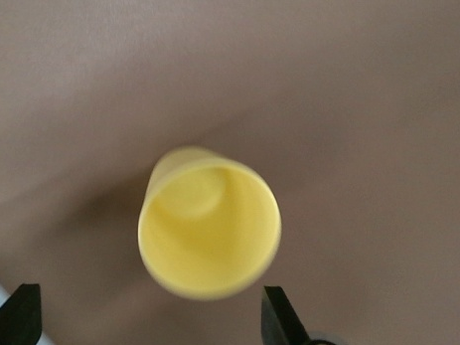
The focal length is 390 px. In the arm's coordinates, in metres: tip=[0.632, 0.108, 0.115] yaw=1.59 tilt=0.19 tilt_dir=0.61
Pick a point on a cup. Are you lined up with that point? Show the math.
Cup: at (208, 222)
Where the gripper would land: (145, 194)
Offset right in the image: about 0.044 m
Offset up in the image: about -0.017 m
Image right, in the arm's axes = (cos(yaw), sin(yaw)) = (cos(1.59), sin(1.59)) = (-0.019, 1.000)
Image up, in the arm's axes = (-sin(yaw), cos(yaw)) = (-1.000, -0.019)
Move = offset right * image right + offset up * image up = 0.044 * (-0.019, 1.000) + (-0.017) * (-1.000, -0.019) = (0.016, 0.044) m
New position = tip + move = (0.632, 0.108) + (0.016, 0.044) = (0.648, 0.152) m
Length of the move = sqrt(0.016^2 + 0.044^2) = 0.047 m
Lined up (within 0.02 m)? 0.047 >= 0.02, so no
